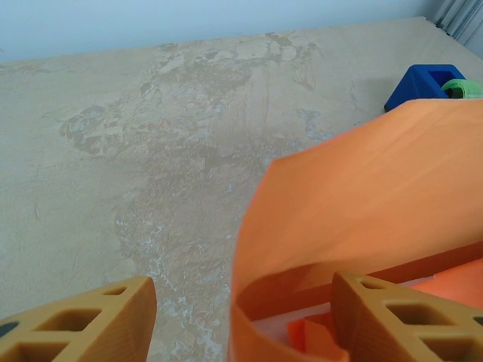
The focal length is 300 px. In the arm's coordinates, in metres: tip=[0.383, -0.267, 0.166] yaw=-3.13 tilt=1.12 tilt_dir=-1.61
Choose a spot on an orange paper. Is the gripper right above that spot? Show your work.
Orange paper: at (381, 201)
Going straight down, the gripper lands at: (216, 352)
Gap right in the picture ≈ 0.046 m
Gap up in the picture ≈ 0.025 m
Picture right, in the arm's axes = (cos(yaw), sin(yaw)) = (cos(-3.13), sin(-3.13)) = (-1.000, -0.012)
Picture up, in the arm's axes = (-sin(yaw), cos(yaw)) = (0.012, -1.000)
Move = gap right * picture right + gap up * picture up = 0.046 * (-1.000, -0.012) + 0.025 * (0.012, -1.000) = (-0.046, -0.026) m
Goal = tip + move = (0.383, -0.267) + (-0.046, -0.026) = (0.337, -0.293) m
Length of the move = sqrt((-0.046)^2 + (-0.026)^2) = 0.053 m
Lined up (within 0.02 m)? 0.053 >= 0.02, so no
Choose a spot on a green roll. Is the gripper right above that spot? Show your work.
Green roll: at (456, 88)
Going straight down, the gripper lands at: (216, 352)
Gap right in the picture ≈ 0.238 m
Gap up in the picture ≈ 0.238 m
Picture right, in the arm's axes = (cos(yaw), sin(yaw)) = (cos(-3.13), sin(-3.13)) = (-1.000, -0.012)
Picture up, in the arm's axes = (-sin(yaw), cos(yaw)) = (0.012, -1.000)
Move = gap right * picture right + gap up * picture up = 0.238 * (-1.000, -0.012) + 0.238 * (0.012, -1.000) = (-0.235, -0.241) m
Goal = tip + move = (0.383, -0.267) + (-0.235, -0.241) = (0.148, -0.508) m
Length of the move = sqrt((-0.235)^2 + (-0.241)^2) = 0.337 m
Lined up (within 0.02 m)? 0.337 >= 0.02, so no
